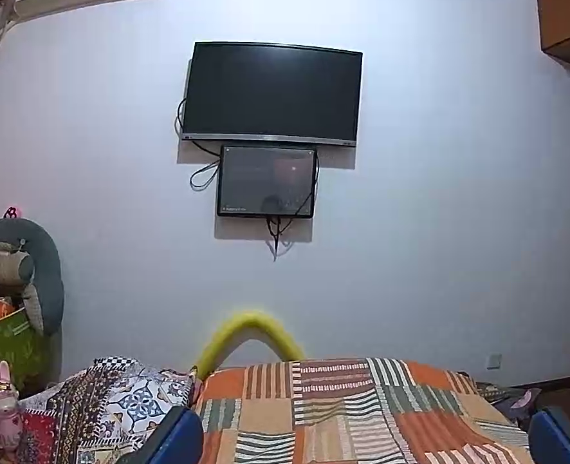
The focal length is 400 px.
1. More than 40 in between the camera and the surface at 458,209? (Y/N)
Y.
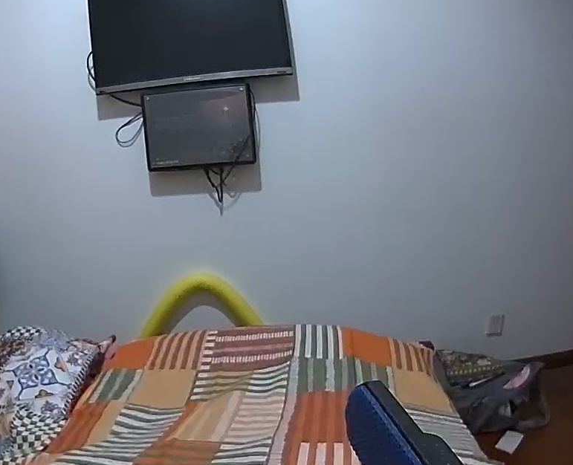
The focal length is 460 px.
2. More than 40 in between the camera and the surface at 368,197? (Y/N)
Y.
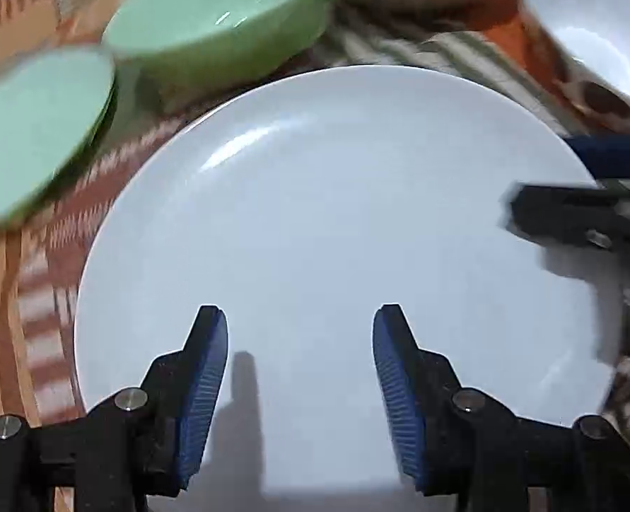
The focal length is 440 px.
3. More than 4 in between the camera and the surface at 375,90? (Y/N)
Y.
